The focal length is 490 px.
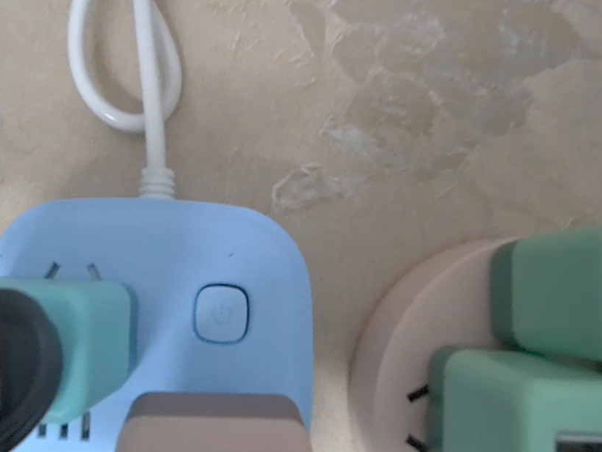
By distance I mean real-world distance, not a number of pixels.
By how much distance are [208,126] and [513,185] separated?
0.346 ft

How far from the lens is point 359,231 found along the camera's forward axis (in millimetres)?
176

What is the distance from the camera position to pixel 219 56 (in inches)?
6.92

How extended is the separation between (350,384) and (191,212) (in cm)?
7.6

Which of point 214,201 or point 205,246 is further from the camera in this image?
point 214,201

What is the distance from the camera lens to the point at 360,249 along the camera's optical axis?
6.92 inches

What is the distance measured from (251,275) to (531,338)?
0.227ft

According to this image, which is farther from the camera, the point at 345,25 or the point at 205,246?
the point at 345,25

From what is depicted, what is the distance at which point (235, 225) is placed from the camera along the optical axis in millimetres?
141

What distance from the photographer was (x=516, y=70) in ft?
0.618

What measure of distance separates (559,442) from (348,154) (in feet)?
0.336

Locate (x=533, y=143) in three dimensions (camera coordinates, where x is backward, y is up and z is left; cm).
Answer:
(-18.6, 2.6, -7.6)

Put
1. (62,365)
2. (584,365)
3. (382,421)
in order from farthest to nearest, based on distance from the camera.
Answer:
(382,421) > (584,365) > (62,365)

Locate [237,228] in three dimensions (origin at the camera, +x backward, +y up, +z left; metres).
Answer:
(-0.141, -0.001, 0.019)

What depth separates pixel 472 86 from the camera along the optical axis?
0.186 m

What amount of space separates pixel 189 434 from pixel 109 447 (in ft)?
0.170

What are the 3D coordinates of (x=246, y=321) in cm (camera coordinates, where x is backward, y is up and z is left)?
(-13.8, -2.5, 1.6)

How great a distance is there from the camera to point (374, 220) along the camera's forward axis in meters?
0.177

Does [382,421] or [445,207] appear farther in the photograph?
[445,207]

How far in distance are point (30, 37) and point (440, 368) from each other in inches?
6.70

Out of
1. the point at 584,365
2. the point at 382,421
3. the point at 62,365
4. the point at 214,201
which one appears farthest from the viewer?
the point at 214,201

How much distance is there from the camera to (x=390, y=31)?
0.605 ft

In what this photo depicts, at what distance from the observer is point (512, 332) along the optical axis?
0.136 meters
